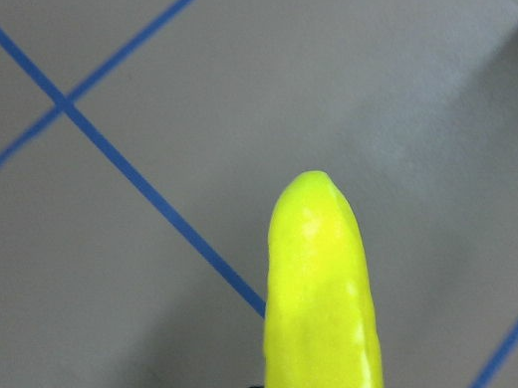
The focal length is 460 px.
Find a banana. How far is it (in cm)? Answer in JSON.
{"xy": [322, 353], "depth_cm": 14.4}
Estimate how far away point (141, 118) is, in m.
0.40
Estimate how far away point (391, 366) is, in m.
0.37
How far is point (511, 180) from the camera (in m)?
0.41
